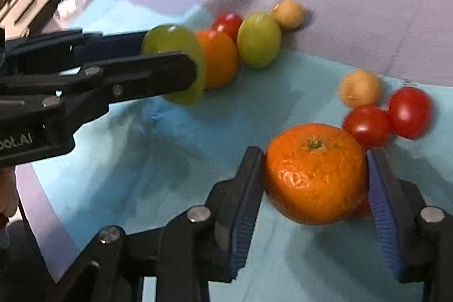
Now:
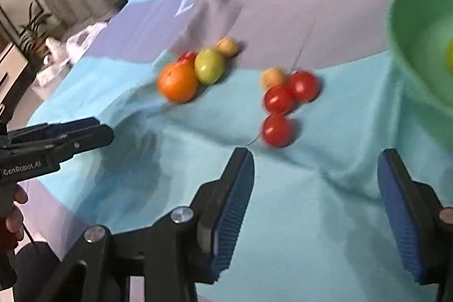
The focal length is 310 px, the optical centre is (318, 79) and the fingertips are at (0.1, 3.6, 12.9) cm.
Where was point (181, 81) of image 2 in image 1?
[216, 56]
